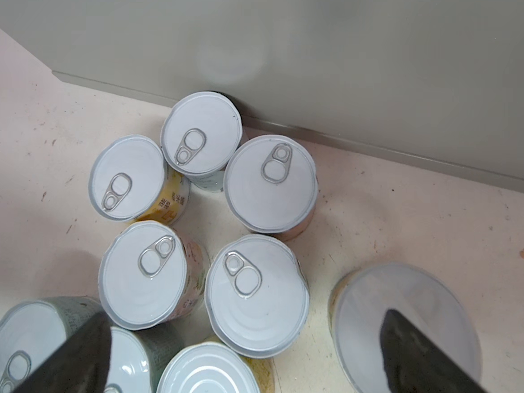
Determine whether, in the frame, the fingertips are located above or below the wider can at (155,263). below
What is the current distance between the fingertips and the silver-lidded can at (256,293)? 5.0 inches
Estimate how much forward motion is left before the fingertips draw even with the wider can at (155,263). 4.6 inches
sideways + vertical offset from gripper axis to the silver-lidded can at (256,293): 0.5 inches right / 3.6 inches down
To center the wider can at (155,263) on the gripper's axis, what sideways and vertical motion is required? 2.6 inches left / 3.6 inches down
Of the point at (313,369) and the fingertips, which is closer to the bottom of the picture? the point at (313,369)
